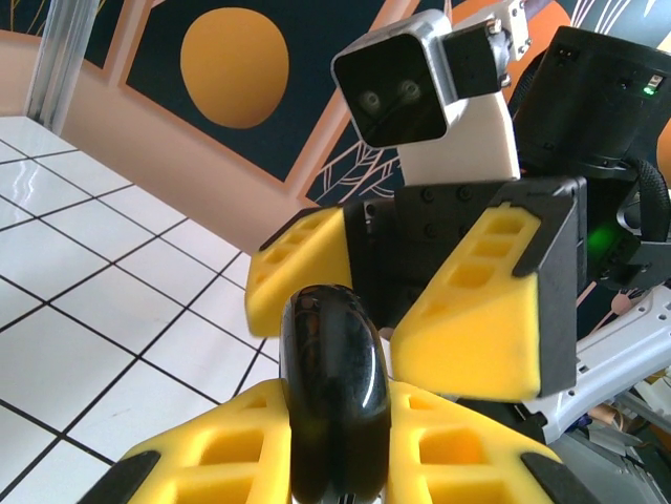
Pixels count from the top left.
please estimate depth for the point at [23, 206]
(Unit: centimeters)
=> 47.9cm
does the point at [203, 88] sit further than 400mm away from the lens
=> yes
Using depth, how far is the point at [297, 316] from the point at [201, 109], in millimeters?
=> 677mm
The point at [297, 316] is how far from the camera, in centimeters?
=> 8.4cm
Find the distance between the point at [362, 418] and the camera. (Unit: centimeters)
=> 7.0cm
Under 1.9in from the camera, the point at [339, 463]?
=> no
